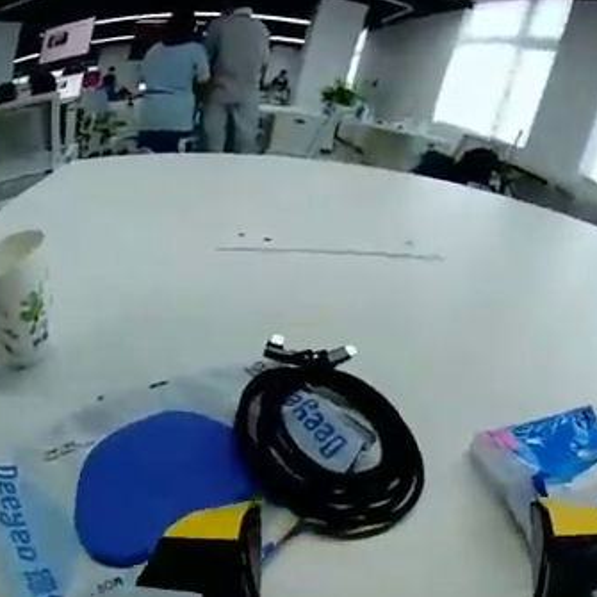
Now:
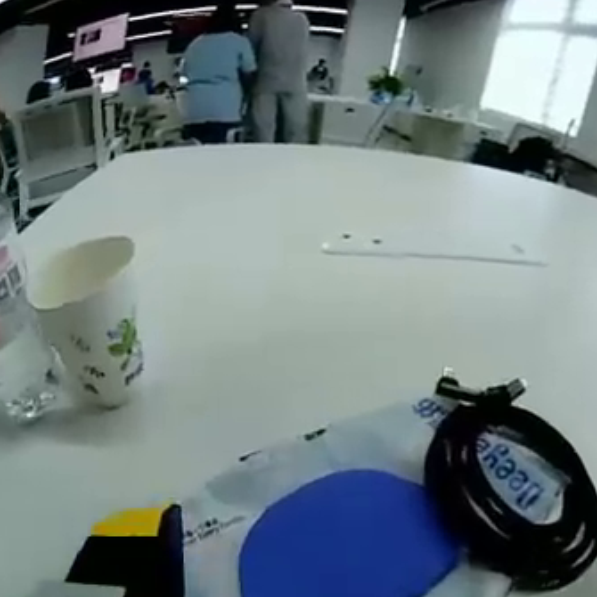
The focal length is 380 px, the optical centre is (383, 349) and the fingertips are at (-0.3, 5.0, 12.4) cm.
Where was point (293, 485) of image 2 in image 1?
[130, 420]
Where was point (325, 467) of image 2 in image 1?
[157, 408]
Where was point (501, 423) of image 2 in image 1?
[322, 384]
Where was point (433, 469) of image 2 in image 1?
[242, 415]
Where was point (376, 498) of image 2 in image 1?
[192, 434]
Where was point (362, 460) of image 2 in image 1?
[188, 405]
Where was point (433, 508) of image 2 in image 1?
[236, 446]
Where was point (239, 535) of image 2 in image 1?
[83, 455]
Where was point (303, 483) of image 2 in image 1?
[138, 419]
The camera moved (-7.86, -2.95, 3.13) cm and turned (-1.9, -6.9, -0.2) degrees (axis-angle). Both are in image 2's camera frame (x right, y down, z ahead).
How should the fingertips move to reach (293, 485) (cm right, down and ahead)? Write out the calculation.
In image 1: (130, 420)
Lens distortion: too large to triangulate
Depth by eye ≈ 16.4 cm
Right of the camera ≈ -4.2 cm
Down from the camera ≈ 6.3 cm
Offset = (right, down, depth) − fingertips = (-4.2, 6.3, 16.4) − (-0.3, 5.0, 12.4) = (-3.9, 1.3, 4.0) cm
Between the fingers? no
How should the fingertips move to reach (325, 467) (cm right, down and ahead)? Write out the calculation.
In image 1: (157, 408)
Lens distortion: too large to triangulate
Depth by eye ≈ 17.5 cm
Right of the camera ≈ -2.8 cm
Down from the camera ≈ 5.7 cm
Offset = (right, down, depth) − fingertips = (-2.8, 5.7, 17.5) − (-0.3, 5.0, 12.4) = (-2.5, 0.7, 5.1) cm
Between the fingers? no
